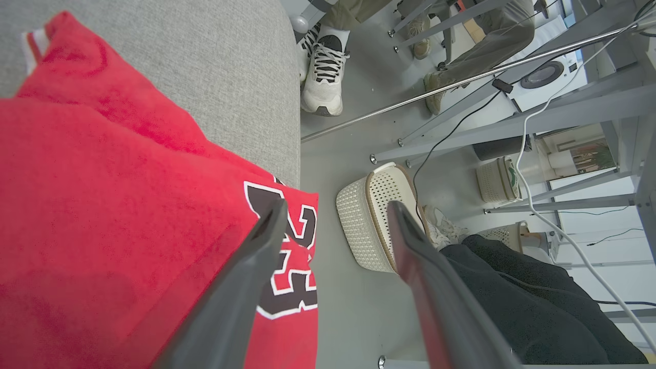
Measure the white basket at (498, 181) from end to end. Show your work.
Physical size ~ 27.4 cm
Edges: (493, 161), (503, 202)
Size in pixels = sqrt((503 - 493)**2 + (202 - 161)**2) = 42 px
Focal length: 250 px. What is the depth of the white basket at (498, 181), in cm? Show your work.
Depth = focal length * physical size / size in pixels = 250 * 27.4 / 42 = 163.1 cm
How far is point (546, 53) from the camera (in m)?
0.66
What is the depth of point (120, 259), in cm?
10.1
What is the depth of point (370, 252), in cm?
65.4
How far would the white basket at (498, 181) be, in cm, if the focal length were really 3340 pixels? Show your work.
Depth = focal length * physical size / size in pixels = 3340 * 27.4 / 42 = 2179.0 cm
